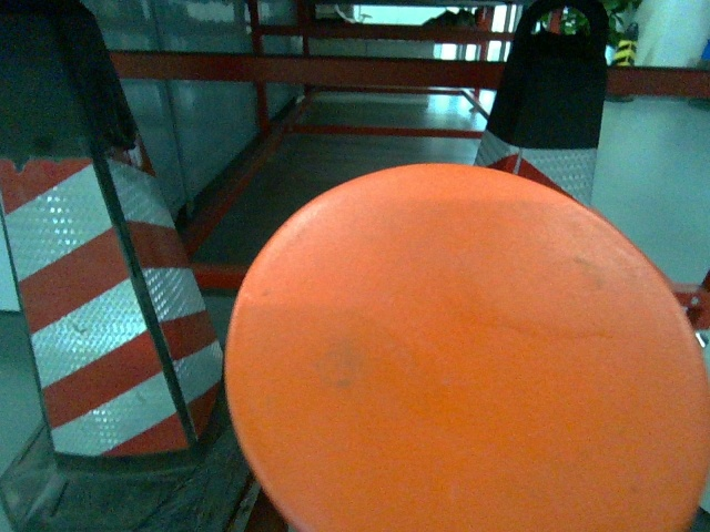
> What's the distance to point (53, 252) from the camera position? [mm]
488
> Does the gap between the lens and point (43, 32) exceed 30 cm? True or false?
True.
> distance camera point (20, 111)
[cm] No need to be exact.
43
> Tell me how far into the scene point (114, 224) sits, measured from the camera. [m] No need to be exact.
0.49
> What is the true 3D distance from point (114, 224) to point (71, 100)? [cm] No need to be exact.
13
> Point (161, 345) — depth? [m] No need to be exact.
0.56
